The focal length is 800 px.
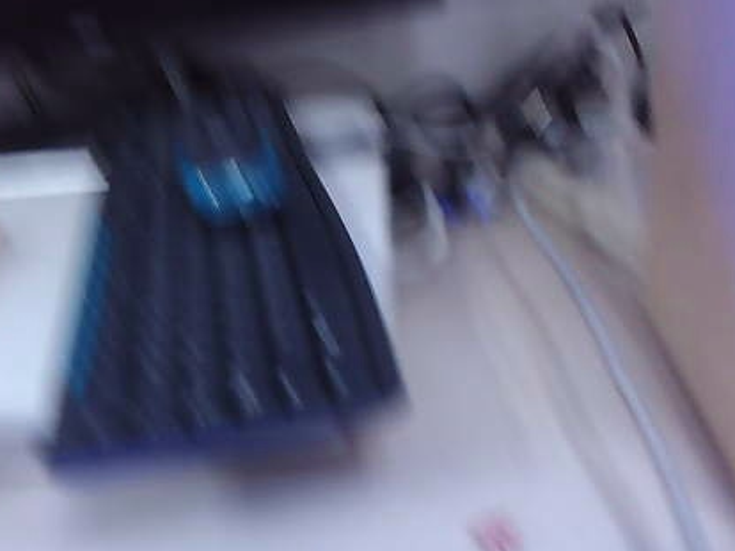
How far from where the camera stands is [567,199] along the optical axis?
0.587 metres

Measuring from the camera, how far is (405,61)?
2.365ft

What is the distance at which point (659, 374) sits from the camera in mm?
431

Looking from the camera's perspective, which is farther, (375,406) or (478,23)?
(478,23)

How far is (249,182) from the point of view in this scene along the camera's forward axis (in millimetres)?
441

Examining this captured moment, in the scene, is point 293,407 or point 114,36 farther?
point 114,36

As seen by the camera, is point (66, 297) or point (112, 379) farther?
point (66, 297)

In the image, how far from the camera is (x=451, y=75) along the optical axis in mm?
727

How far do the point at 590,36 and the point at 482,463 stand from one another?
0.429 metres

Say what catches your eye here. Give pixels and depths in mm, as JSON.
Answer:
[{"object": "keyboard", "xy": [228, 310], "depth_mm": 370}]

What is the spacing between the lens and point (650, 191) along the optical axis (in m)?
0.459

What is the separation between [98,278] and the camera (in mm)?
416

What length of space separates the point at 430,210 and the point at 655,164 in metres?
0.191

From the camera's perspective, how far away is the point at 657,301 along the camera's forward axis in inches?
17.88

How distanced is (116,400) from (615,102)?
0.460 m

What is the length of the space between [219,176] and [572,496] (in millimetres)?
245

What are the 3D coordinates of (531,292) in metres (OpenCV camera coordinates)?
(0.104, 0.011, 0.526)

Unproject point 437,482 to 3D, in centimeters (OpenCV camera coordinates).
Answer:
(3.2, 9.6, 37.2)
